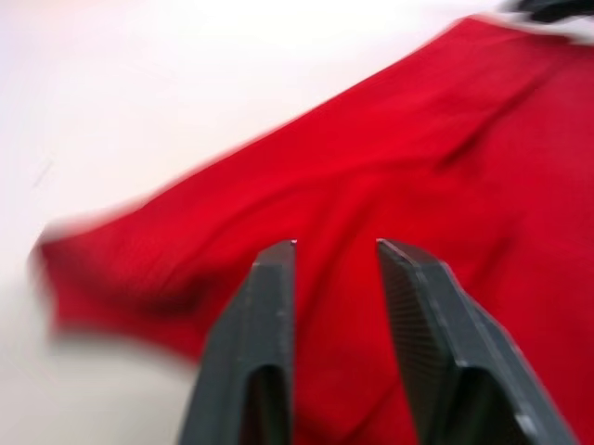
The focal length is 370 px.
What's the range from the camera to the spot at (286, 262)?
About 0.076 m.
Depth to the spot at (461, 36), please.
About 0.306 m.
i need the depth for the spot at (475, 161)
About 0.199 m.
Tell me the distance between the camera and the spot at (394, 91).
About 0.243 m.
Please determine how far apart the spot at (475, 161) and the spot at (286, 262) are.
About 0.164 m.
